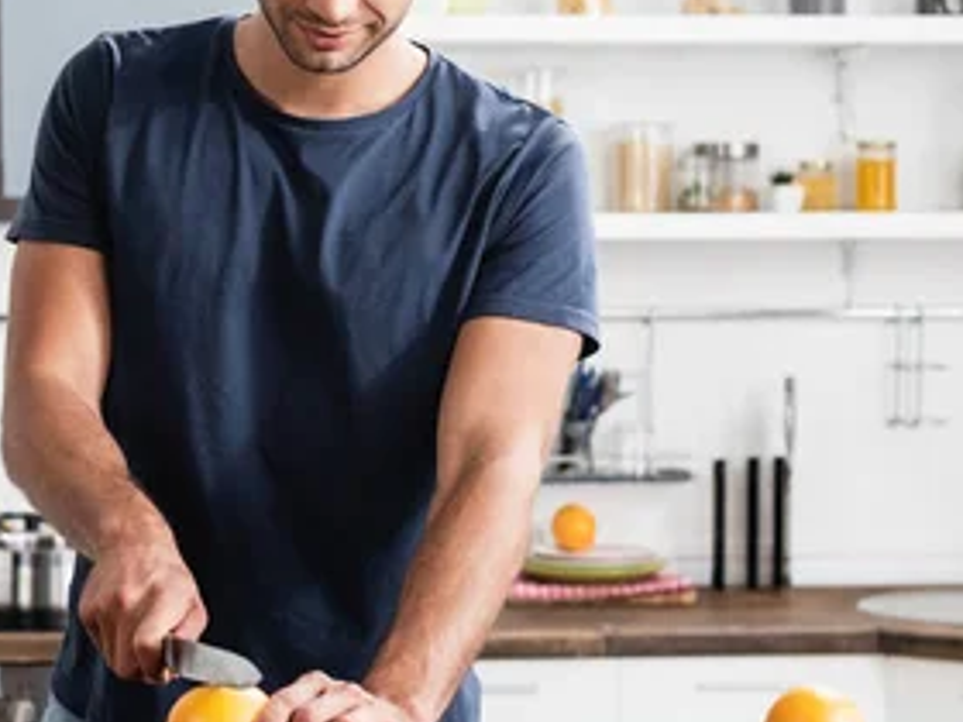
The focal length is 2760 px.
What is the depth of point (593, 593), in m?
4.81
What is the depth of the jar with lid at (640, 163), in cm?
501.2
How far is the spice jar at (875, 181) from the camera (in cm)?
503.9
